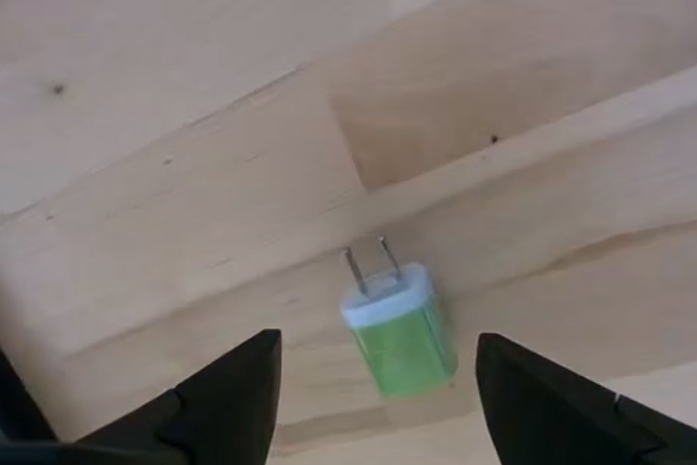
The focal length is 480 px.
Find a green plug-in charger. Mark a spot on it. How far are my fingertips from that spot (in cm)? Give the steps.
Where the fingertips would meet: at (377, 352), depth ≈ 11.0 cm
Green plug-in charger: at (401, 330), depth ≈ 15.2 cm
Forward = object depth - fingertip depth = 15.2 - 11.0 = 4.2 cm
Right of the fingertips ≈ 1.2 cm
Down from the fingertips ≈ 0.1 cm
Total distance = sqrt(forward^2 + right^2 + down^2) = sqrt(4.2^2 + 1.2^2 + 0.1^2) = 4.4 cm
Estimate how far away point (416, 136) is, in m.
0.160
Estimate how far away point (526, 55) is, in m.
0.147
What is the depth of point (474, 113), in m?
0.155
